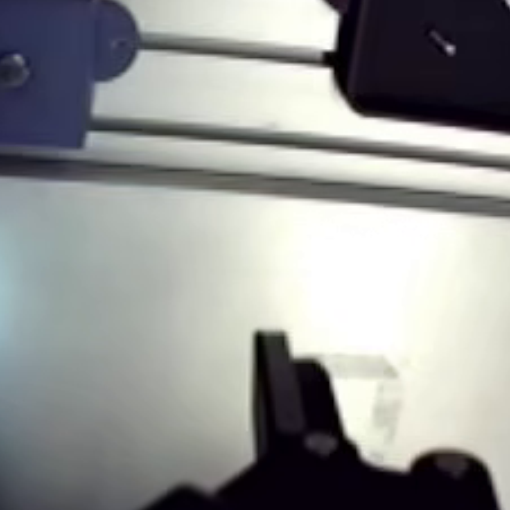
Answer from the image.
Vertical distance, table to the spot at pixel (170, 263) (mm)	0
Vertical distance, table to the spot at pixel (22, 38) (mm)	67
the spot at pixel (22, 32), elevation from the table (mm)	67
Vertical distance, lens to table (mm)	458
